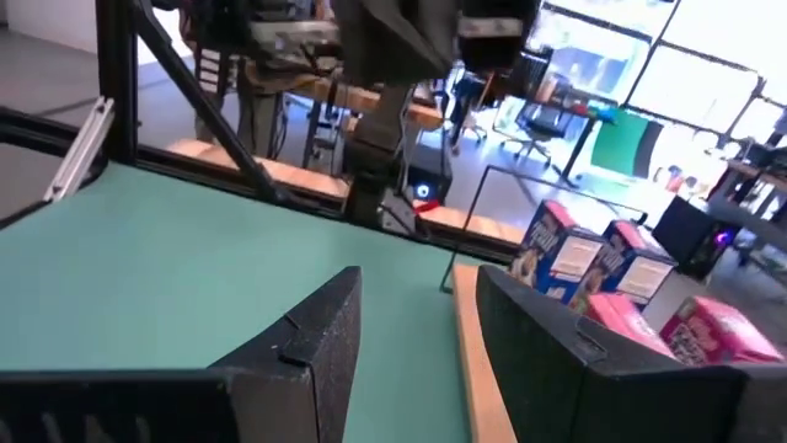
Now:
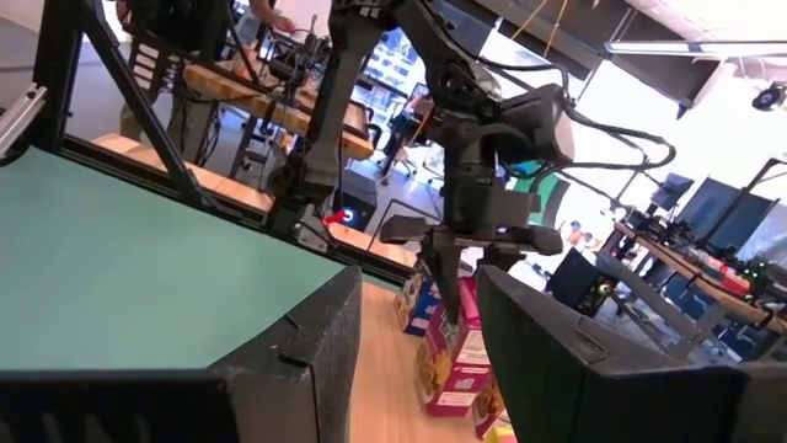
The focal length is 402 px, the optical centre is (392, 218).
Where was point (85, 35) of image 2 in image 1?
[139, 37]
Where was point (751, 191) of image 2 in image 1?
out of view
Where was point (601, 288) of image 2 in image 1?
[719, 238]
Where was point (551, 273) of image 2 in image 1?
[652, 228]
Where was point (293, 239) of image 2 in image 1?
[377, 224]
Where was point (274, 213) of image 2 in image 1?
[353, 199]
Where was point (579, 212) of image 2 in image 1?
[677, 155]
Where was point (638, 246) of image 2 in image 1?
[763, 185]
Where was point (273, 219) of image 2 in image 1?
[353, 205]
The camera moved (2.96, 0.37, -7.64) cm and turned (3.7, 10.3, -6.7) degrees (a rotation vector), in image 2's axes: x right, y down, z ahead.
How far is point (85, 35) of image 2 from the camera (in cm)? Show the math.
Match in image 1: (139, 37)
Lens distortion: small
Without the rotation = (139, 37) rotated by (-3.7, -10.3, 6.7) degrees = (60, 10)
Disparity in x = 60 - 85 = -25 px
Pixels from centre = 60 - 392 = -332 px
Depth = (focal length * move right - pixels from centre * move ahead) / disparity = (402 * 2.96 - (-332) * (-7.64)) / (-25) = (1189.92 - 2536.48) / (-25) = -1346.56 / (-25) = 53.9 cm
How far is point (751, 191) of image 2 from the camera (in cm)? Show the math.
Match in image 1: out of view, so can't triangulate
Depth: about 326.8 cm
